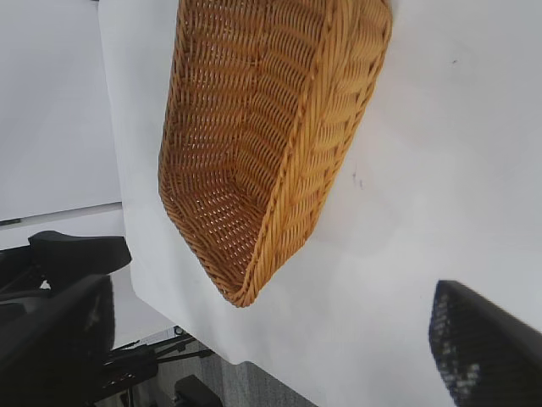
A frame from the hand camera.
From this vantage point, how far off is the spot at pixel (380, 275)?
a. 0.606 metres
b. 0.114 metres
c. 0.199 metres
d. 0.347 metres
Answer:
d.
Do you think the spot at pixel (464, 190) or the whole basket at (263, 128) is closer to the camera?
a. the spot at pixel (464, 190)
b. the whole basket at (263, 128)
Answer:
a.
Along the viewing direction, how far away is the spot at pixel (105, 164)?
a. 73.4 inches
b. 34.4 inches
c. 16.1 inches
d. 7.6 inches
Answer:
b.
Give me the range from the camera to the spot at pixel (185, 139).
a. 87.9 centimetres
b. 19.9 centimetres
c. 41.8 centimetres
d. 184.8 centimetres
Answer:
c.
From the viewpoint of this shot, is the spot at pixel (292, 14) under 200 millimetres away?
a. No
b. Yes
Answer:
a.
